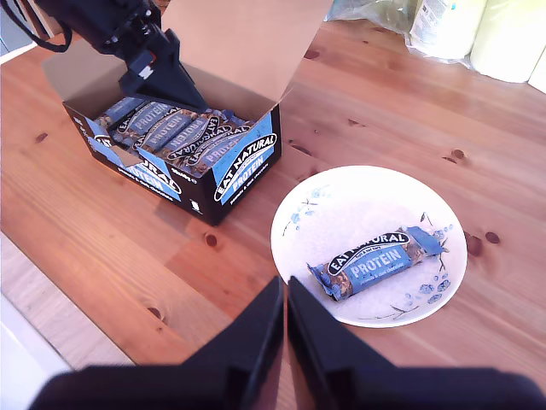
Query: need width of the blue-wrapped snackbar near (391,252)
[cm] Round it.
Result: 4
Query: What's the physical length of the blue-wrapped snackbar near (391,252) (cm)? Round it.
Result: 13
